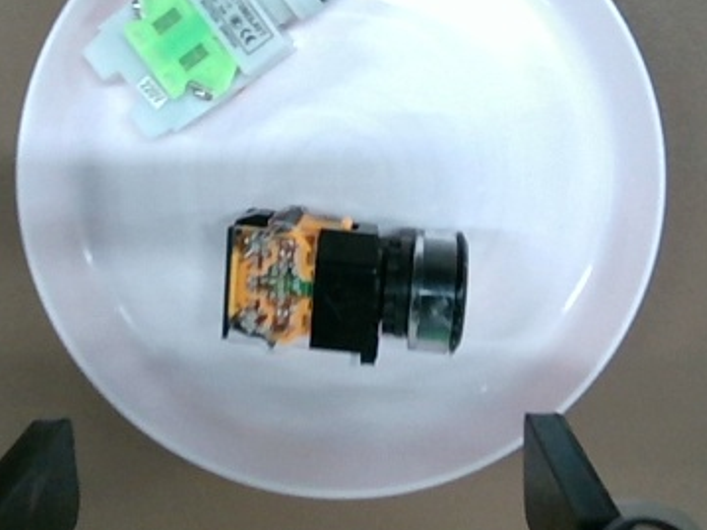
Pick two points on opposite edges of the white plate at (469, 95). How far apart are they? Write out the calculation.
Actual span ≈ 18.5 cm
Edge pixels: (18, 177), (662, 177)
Apparent span = 662 − 18 = 644 px
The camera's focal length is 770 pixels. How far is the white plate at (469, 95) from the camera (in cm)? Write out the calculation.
Depth = focal length × actual span ÷ apparent span = 770 × 18.5 ÷ 644 = 22.1 cm
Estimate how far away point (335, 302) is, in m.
0.208
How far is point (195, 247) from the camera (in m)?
0.234
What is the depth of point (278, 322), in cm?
21.2
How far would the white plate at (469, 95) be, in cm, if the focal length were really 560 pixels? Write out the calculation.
Depth = focal length × actual span ÷ apparent span = 560 × 18.5 ÷ 644 = 16.1 cm
